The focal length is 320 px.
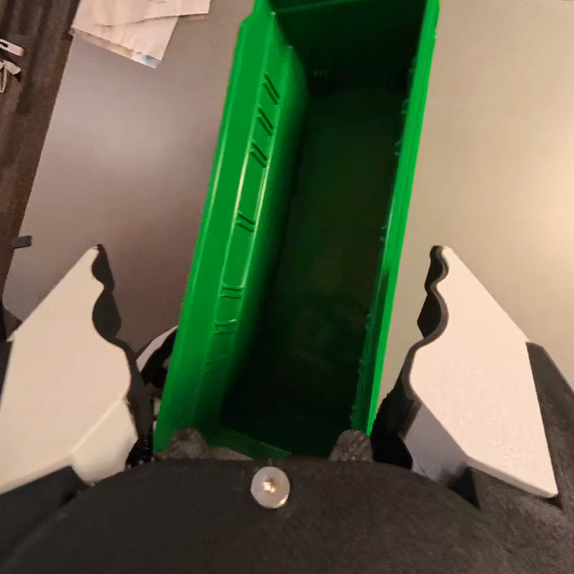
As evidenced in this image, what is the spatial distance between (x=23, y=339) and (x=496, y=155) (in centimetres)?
36.0

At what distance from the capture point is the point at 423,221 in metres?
0.319

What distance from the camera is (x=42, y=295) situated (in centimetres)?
51.9

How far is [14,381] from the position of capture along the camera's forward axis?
0.223 feet

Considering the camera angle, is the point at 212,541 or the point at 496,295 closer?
the point at 212,541

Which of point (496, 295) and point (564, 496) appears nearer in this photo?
point (564, 496)

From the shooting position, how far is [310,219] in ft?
0.860

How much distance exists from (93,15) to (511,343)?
2.266ft

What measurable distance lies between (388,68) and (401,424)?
0.825 feet

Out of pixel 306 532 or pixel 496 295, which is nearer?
pixel 306 532

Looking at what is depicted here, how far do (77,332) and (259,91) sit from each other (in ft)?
0.597

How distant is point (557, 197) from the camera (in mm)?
283

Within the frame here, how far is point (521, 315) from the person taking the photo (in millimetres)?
295

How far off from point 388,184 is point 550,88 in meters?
0.182

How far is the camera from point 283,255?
27.0 centimetres

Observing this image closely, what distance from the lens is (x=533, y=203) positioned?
28.8 cm

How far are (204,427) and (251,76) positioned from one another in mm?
219

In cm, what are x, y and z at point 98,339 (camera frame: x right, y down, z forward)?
(-4.7, 1.2, 7.9)

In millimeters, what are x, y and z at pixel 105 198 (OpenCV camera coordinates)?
(-276, -136, 467)

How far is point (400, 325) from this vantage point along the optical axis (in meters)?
0.329

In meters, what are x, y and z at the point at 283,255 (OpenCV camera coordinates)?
(-0.005, -0.028, 0.270)
